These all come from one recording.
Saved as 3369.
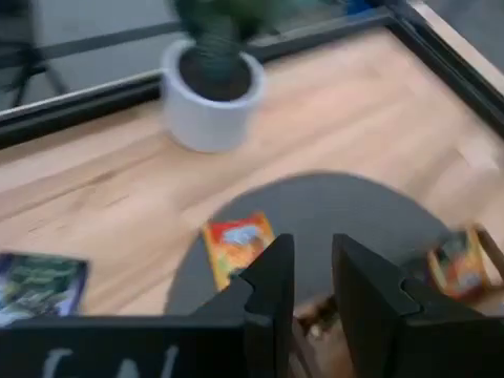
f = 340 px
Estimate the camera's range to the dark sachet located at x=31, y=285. 26.7 centimetres.
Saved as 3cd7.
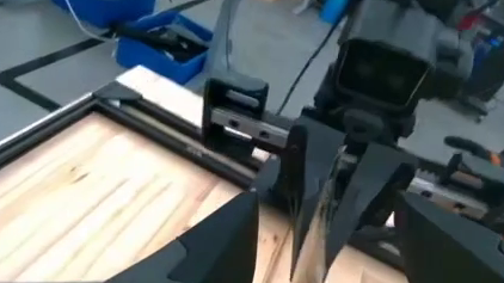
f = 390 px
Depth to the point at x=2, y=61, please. 204.7 centimetres.
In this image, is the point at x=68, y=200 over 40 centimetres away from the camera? Yes.
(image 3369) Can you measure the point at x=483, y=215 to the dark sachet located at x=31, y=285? 50.7 centimetres.
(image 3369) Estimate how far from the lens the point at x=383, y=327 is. 6.2 centimetres.
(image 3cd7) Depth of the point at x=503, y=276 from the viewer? 5.6 centimetres.
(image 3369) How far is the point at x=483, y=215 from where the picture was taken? 43.2 centimetres.
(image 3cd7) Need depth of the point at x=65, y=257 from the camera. 48.6 centimetres.
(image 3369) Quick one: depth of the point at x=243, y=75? 34.8 centimetres.
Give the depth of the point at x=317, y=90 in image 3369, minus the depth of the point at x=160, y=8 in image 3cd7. -250.7 centimetres.
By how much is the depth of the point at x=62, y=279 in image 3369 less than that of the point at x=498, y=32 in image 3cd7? 302.6 centimetres.
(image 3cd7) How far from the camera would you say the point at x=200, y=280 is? 6.1 centimetres.
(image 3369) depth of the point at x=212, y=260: 31.0 centimetres.
